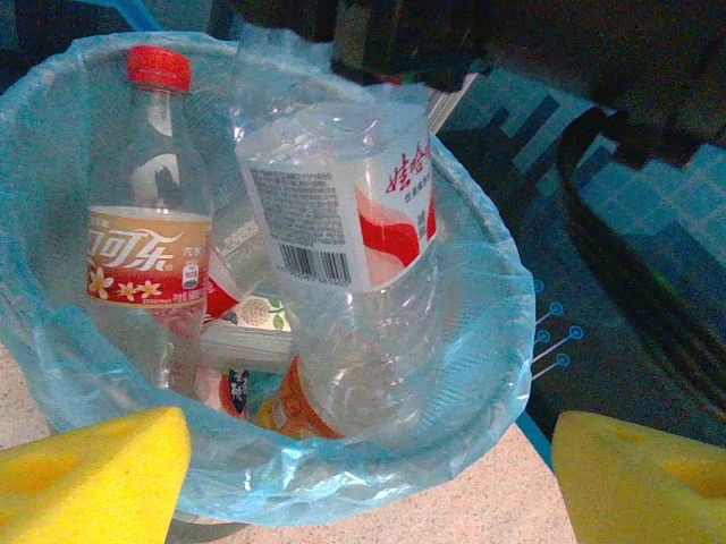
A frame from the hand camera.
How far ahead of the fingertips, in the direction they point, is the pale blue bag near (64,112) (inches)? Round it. The along-axis distance from the fingertips to the pale blue bag near (64,112) works out to 6 in.
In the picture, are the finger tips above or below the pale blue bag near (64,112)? In the picture, the finger tips are below the pale blue bag near (64,112).
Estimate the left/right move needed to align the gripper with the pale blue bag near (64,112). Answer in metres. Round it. The horizontal offset in the image from the tool tip to the pale blue bag near (64,112) is 0.14 m left.
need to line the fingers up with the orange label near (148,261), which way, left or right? Compared with the jaws, the orange label near (148,261) is off to the left.
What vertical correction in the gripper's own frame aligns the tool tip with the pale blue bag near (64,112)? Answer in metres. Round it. The gripper's vertical error to the pale blue bag near (64,112), expressed in its own frame, is 0.05 m up.
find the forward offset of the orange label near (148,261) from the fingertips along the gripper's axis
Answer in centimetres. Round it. Projected onto the approach axis, the distance from the fingertips to the orange label near (148,261) comes to 13 cm.
